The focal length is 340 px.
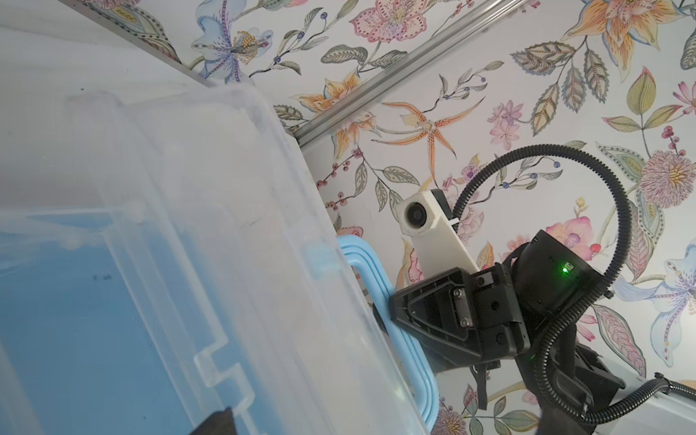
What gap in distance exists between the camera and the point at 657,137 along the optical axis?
0.587 m

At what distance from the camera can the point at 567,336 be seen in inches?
11.14

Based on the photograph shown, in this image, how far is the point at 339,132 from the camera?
0.830 metres

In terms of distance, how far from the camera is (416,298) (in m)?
0.218

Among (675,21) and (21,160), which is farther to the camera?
(675,21)

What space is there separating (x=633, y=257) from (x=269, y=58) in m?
0.751

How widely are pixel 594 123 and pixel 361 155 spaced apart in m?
0.492

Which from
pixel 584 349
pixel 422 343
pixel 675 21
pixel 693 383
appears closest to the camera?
pixel 422 343

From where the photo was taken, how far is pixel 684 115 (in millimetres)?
573

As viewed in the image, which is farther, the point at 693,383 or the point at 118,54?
the point at 693,383

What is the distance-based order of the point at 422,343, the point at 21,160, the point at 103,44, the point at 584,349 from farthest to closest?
the point at 103,44 → the point at 584,349 → the point at 21,160 → the point at 422,343

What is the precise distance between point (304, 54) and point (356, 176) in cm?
27.1

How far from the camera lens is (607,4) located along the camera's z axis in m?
0.638

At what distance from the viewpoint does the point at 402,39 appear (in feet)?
2.288

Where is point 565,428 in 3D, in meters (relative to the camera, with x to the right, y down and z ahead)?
(0.054, 0.049, 0.074)

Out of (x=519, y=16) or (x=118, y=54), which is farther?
(x=519, y=16)

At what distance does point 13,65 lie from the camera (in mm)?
297

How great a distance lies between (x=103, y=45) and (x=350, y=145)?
19.59 inches

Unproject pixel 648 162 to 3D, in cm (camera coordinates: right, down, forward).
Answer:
(57.9, -9.9, 58.8)

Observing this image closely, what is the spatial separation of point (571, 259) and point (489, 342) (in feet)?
0.377

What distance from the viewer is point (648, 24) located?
60.8 centimetres

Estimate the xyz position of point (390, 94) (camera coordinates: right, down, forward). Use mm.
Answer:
(103, -263, 789)

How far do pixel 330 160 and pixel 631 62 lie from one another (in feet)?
2.128
